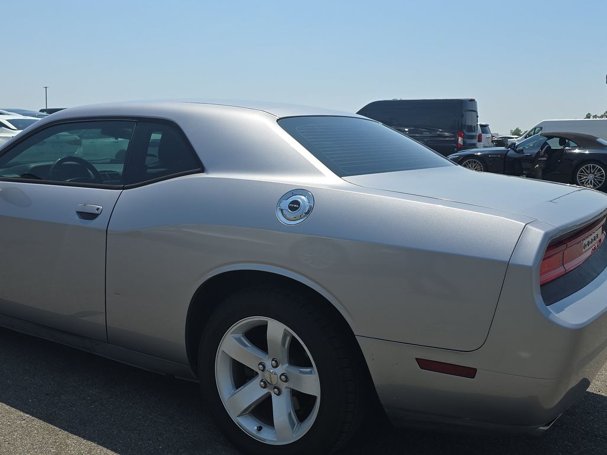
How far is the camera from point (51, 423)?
9.64ft

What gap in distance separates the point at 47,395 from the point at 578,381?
2.36 meters

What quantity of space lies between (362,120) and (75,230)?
5.37ft

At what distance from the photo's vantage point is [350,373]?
8.03 ft

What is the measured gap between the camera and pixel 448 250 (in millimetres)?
2240

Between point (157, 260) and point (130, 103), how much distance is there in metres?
1.00

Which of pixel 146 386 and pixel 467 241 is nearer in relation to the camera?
pixel 467 241

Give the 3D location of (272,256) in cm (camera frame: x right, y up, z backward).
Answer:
(-12, -11, -253)

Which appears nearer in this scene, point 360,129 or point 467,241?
point 467,241

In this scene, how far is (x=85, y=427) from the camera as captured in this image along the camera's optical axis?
2.92m

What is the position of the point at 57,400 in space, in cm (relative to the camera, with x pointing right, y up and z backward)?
(-117, -83, -317)

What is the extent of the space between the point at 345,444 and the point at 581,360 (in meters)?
0.88

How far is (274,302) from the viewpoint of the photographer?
252 cm

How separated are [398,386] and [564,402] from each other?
0.56 m

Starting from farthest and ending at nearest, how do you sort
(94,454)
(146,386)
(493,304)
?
(146,386) → (94,454) → (493,304)

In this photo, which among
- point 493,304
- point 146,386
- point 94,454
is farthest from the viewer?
point 146,386

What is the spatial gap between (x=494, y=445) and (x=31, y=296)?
228 cm

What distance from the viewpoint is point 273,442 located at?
104 inches

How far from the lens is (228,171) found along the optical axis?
2820 millimetres

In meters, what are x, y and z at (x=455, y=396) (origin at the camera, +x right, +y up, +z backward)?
(0.51, -0.57, -2.34)

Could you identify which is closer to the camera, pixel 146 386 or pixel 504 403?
pixel 504 403

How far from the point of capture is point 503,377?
224 cm

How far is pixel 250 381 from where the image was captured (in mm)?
2688
